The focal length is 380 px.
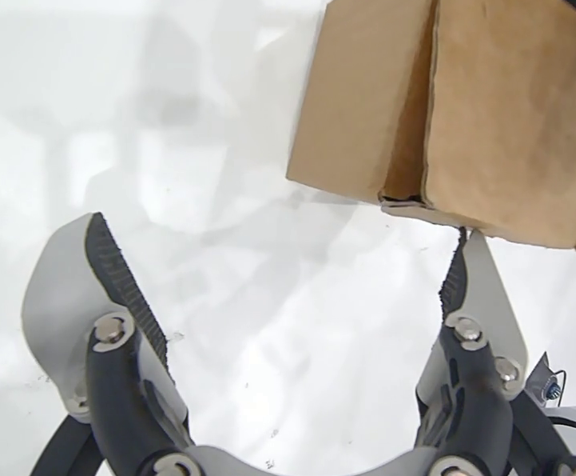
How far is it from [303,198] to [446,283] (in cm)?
9.2

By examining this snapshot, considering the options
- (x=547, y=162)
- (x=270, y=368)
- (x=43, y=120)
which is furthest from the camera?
(x=270, y=368)

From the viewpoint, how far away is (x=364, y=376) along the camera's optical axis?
21.6 cm

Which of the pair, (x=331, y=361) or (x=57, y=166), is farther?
(x=331, y=361)

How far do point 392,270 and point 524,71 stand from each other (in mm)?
124

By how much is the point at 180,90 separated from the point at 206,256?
6.9 centimetres

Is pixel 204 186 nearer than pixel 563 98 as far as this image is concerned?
No

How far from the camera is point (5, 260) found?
141 mm

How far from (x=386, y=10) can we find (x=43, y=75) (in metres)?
0.120

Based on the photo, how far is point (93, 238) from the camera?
9.1 cm

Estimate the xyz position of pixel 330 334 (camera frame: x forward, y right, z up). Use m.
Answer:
(0.202, 0.022, -0.051)

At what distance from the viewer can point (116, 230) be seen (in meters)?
0.154

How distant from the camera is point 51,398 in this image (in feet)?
0.509

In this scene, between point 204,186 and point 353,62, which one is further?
point 204,186

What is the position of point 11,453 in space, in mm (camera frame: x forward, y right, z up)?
(152, -110, -85)

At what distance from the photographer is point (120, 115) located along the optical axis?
0.486 feet

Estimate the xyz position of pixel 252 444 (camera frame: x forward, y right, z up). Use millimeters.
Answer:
(194, -18, -104)

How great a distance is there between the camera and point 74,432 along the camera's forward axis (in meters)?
0.081

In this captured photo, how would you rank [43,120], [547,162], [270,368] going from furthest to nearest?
[270,368] → [43,120] → [547,162]

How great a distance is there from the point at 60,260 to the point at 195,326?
0.314ft

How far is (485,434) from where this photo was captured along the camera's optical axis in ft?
0.206

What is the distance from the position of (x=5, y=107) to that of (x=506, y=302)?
17.1cm

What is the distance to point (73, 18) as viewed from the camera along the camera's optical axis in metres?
0.137
